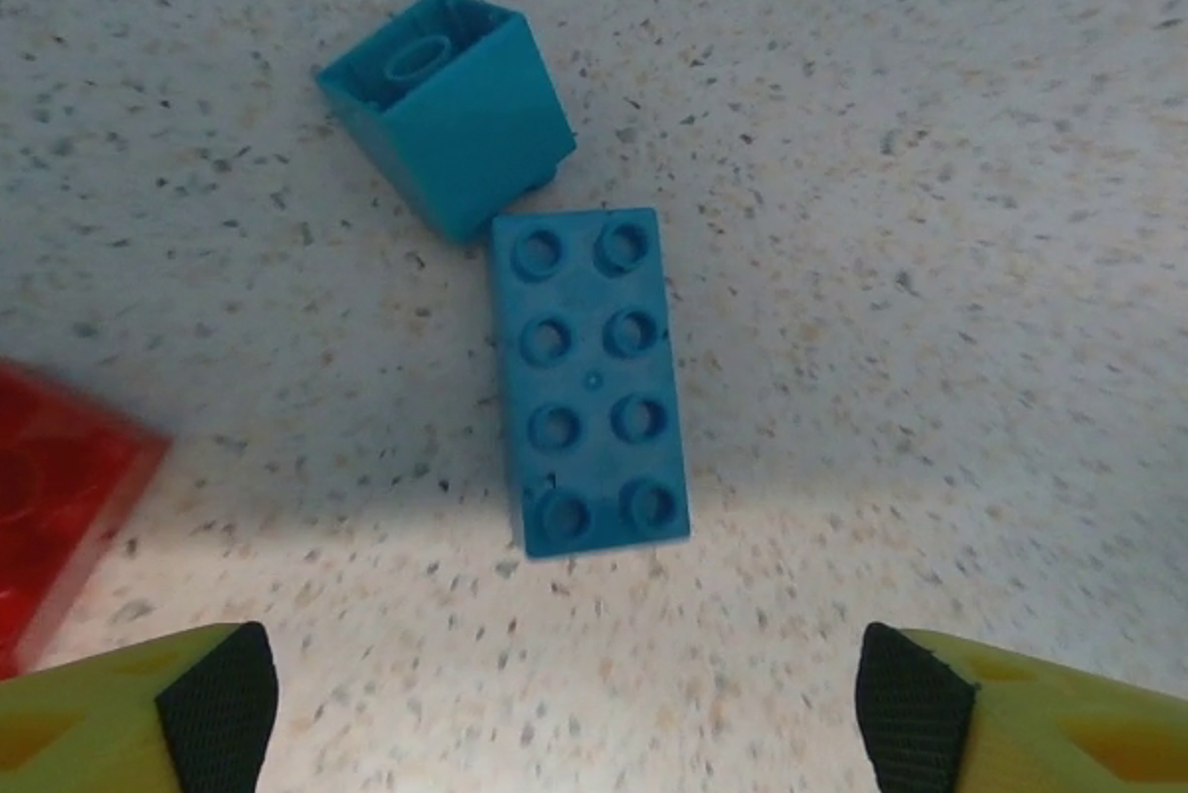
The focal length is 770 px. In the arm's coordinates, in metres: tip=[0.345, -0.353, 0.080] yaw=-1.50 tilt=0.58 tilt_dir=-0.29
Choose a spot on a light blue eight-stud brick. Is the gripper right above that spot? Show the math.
Light blue eight-stud brick: pixel (590, 384)
Going straight down, the gripper lands at: (496, 572)
Error right in the picture ≈ 0.014 m
Error up in the picture ≈ 0.037 m
Picture right, in the arm's axes = (cos(yaw), sin(yaw)) = (cos(-1.50), sin(-1.50)) = (0.071, -0.997)
Picture up, in the arm's axes = (-sin(yaw), cos(yaw)) = (0.997, 0.071)
Move = error right × picture right + error up × picture up = 0.014 × (0.071, -0.997) + 0.037 × (0.997, 0.071) = (0.038, -0.011) m
Goal = tip + move = (0.345, -0.353) + (0.038, -0.011) = (0.383, -0.364) m
Length of the move = √(0.038² + (-0.011)²) = 0.040 m
Lined up (within 0.02 m)? 0.040 ≥ 0.02, so no
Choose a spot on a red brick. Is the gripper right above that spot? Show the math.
Red brick: pixel (2, 515)
Going straight down, the gripper lands at: (496, 572)
Error right in the picture ≈ -0.083 m
Error up in the picture ≈ 0.015 m
Picture right, in the arm's axes = (cos(yaw), sin(yaw)) = (cos(-1.50), sin(-1.50)) = (0.071, -0.997)
Picture up, in the arm's axes = (-sin(yaw), cos(yaw)) = (0.997, 0.071)
Move = error right × picture right + error up × picture up = -0.083 × (0.071, -0.997) + 0.015 × (0.997, 0.071) = (0.009, 0.084) m
Goal = tip + move = (0.345, -0.353) + (0.009, 0.084) = (0.354, -0.269) m
Length of the move = √(0.009² + 0.084²) = 0.084 m
Lined up (within 0.02 m)? 0.084 ≥ 0.02, so no
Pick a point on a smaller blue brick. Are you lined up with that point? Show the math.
Smaller blue brick: pixel (447, 109)
Going straight down, the gripper lands at: (496, 572)
Error right in the picture ≈ -0.013 m
Error up in the picture ≈ 0.082 m
Picture right, in the arm's axes = (cos(yaw), sin(yaw)) = (cos(-1.50), sin(-1.50)) = (0.071, -0.997)
Picture up, in the arm's axes = (-sin(yaw), cos(yaw)) = (0.997, 0.071)
Move = error right × picture right + error up × picture up = -0.013 × (0.071, -0.997) + 0.082 × (0.997, 0.071) = (0.081, 0.019) m
Goal = tip + move = (0.345, -0.353) + (0.081, 0.019) = (0.426, -0.334) m
Length of the move = √(0.081² + 0.019²) = 0.083 m
Lined up (within 0.02 m)? 0.083 ≥ 0.02, so no
